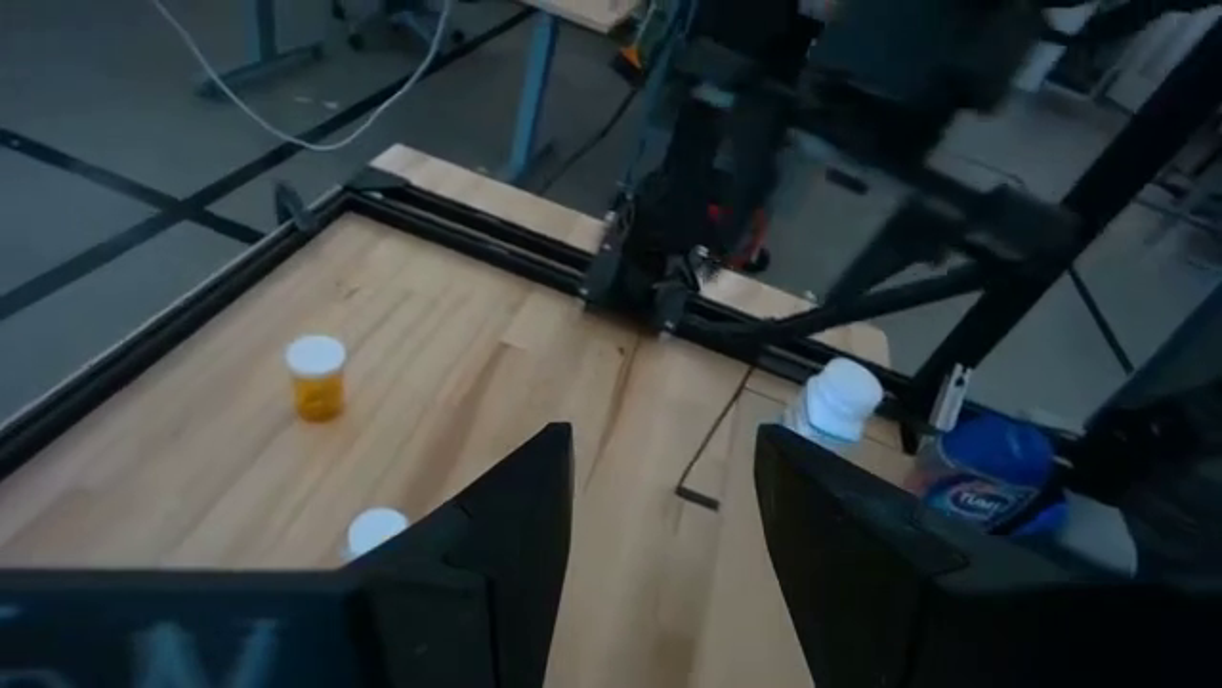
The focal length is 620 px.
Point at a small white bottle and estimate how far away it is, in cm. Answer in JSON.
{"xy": [829, 411], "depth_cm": 40.0}
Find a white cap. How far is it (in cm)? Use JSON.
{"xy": [316, 354], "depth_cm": 50.8}
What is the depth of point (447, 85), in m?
3.301
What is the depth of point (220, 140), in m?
2.408
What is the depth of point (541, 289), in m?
0.764
